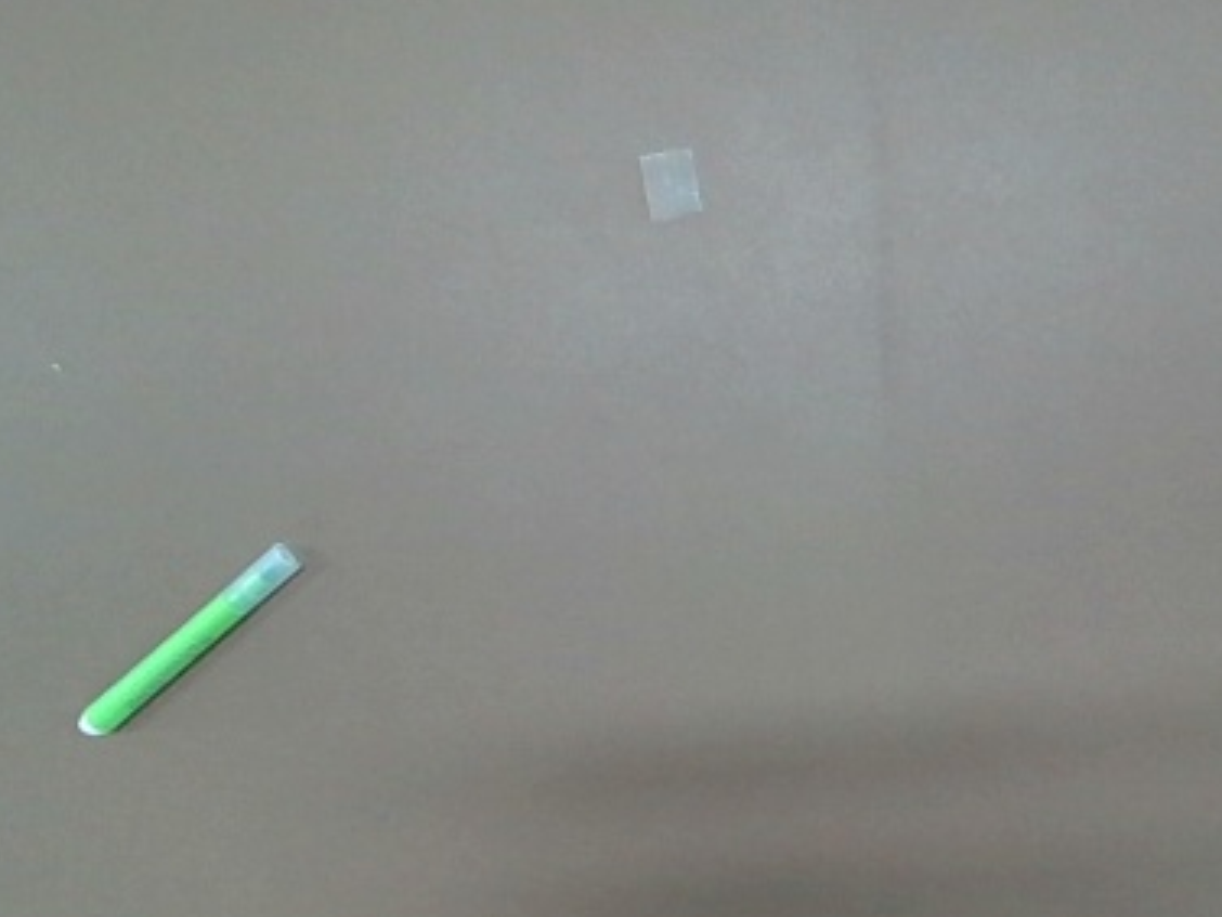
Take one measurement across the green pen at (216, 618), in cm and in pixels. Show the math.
Actual size ≈ 13.2 cm
Endpoints: (85, 733), (291, 553)
Size in the image = √((291 − 85)² + (733 − 553)²) = 274 px
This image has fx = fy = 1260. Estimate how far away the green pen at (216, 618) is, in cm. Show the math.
Depth = focal length × actual size ÷ size in the image = 1260 × 13.2 ÷ 274 = 60.7 cm
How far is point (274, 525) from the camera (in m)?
0.595
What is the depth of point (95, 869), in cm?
61.5
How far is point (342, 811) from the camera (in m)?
0.608
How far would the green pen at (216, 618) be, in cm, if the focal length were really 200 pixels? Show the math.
Depth = focal length × actual size ÷ size in the image = 200 × 13.2 ÷ 274 = 9.6 cm
